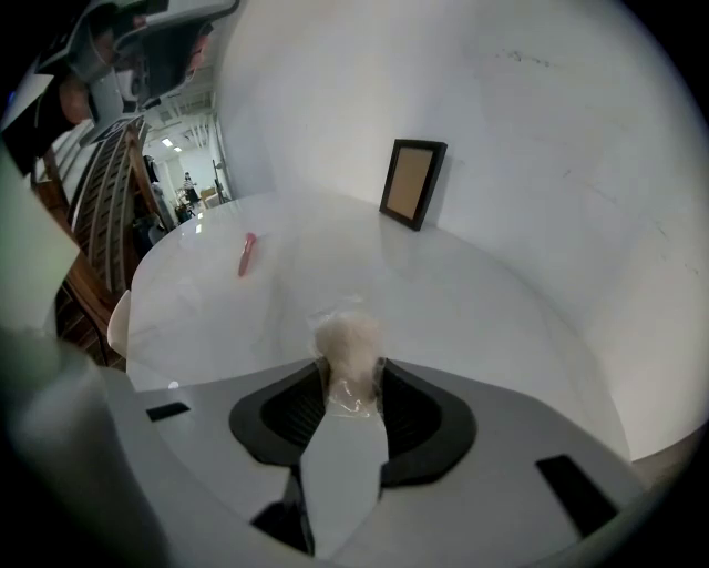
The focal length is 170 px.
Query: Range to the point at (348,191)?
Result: I'd estimate 0.459m.
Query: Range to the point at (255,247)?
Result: I'd estimate 0.301m.
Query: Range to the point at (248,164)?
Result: I'd estimate 1.142m.
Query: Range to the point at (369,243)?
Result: I'd estimate 0.295m.
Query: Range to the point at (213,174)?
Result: I'd estimate 3.206m.
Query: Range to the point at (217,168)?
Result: I'd estimate 2.790m.
